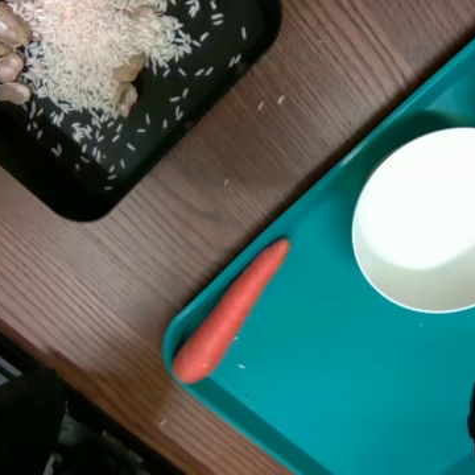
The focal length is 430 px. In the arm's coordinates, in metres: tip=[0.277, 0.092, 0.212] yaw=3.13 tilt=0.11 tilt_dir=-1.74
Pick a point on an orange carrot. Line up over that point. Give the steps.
Orange carrot: at (201, 355)
Spot straight below the gripper: (262, 179)
Error right in the image ≈ -0.045 m
Error up in the image ≈ -0.125 m
Image right, in the arm's axes = (cos(yaw), sin(yaw)) = (cos(3.13), sin(3.13)) = (-1.000, 0.012)
Image up, in the arm's axes = (-sin(yaw), cos(yaw)) = (-0.012, -1.000)
Move = error right × image right + error up × image up = -0.045 × (-1.000, 0.012) + (-0.125) × (-0.012, -1.000) = (0.046, 0.124) m
Target = tip + move = (0.277, 0.092) + (0.046, 0.124) = (0.323, 0.216) m
Distance to move = √(0.046² + 0.124²) = 0.132 m
Lined up already (within 0.02 m)? 0.132 ≥ 0.02, so no
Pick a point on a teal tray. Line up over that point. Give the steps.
Teal tray: at (347, 395)
Spot straight below the gripper: (262, 179)
Error right in the image ≈ 0.073 m
Error up in the image ≈ -0.185 m
Image right, in the arm's axes = (cos(yaw), sin(yaw)) = (cos(3.13), sin(3.13)) = (-1.000, 0.012)
Image up, in the arm's axes = (-sin(yaw), cos(yaw)) = (-0.012, -1.000)
Move = error right × image right + error up × image up = 0.073 × (-1.000, 0.012) + (-0.185) × (-0.012, -1.000) = (-0.071, 0.186) m
Target = tip + move = (0.277, 0.092) + (-0.071, 0.186) = (0.206, 0.278) m
Distance to move = √((-0.071)² + 0.186²) = 0.199 m
Lined up already (within 0.02 m)? 0.199 ≥ 0.02, so no
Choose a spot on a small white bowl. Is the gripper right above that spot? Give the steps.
Small white bowl: at (449, 224)
Spot straight below the gripper: (262, 179)
Error right in the image ≈ 0.132 m
Error up in the image ≈ -0.029 m
Image right, in the arm's axes = (cos(yaw), sin(yaw)) = (cos(3.13), sin(3.13)) = (-1.000, 0.012)
Image up, in the arm's axes = (-sin(yaw), cos(yaw)) = (-0.012, -1.000)
Move = error right × image right + error up × image up = 0.132 × (-1.000, 0.012) + (-0.029) × (-0.012, -1.000) = (-0.132, 0.031) m
Target = tip + move = (0.277, 0.092) + (-0.132, 0.031) = (0.145, 0.123) m
Distance to move = √((-0.132)² + 0.031²) = 0.136 m
Lined up (within 0.02 m)? 0.136 ≥ 0.02, so no
